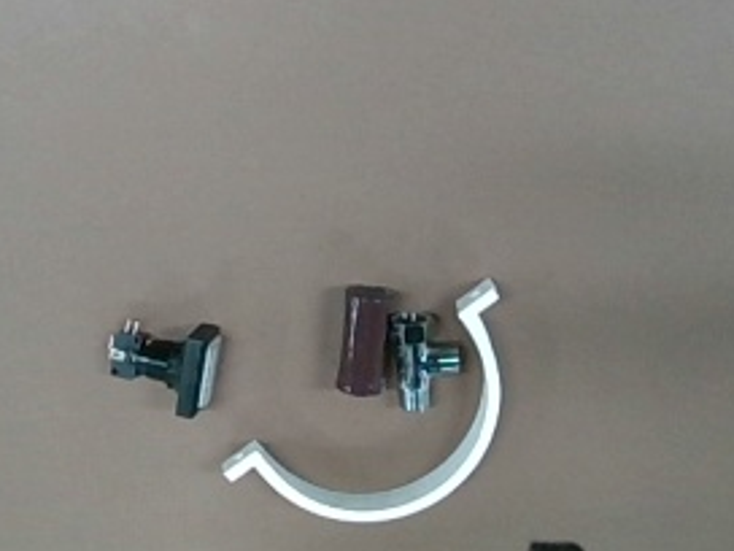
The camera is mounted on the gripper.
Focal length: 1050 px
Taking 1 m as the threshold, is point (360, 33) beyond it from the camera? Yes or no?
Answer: No
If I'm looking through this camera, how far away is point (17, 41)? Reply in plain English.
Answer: Point (17, 41) appears at a camera distance of 0.589 m.
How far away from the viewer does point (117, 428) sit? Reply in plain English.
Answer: The distance between the camera and point (117, 428) comes out to 0.650 m.
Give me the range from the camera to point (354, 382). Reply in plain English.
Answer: The camera sees point (354, 382) at a depth of 0.622 m.
